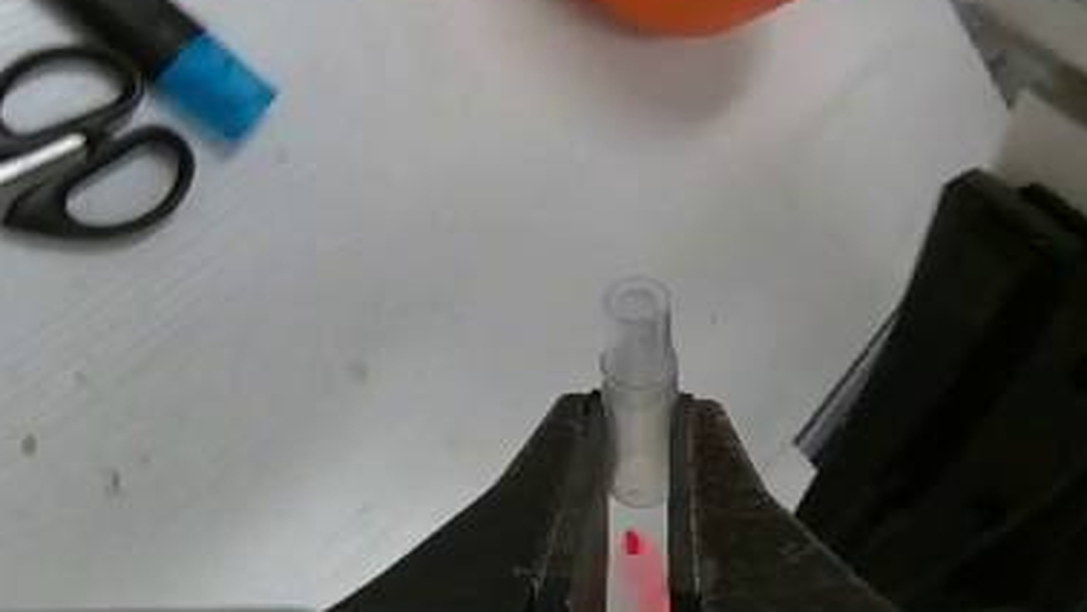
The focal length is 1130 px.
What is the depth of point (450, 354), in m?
0.44
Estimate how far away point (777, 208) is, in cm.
57.5
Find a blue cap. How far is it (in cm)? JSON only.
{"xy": [208, 79], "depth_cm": 38.0}
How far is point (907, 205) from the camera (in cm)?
64.7
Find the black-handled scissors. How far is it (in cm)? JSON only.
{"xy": [15, 179], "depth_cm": 34.3}
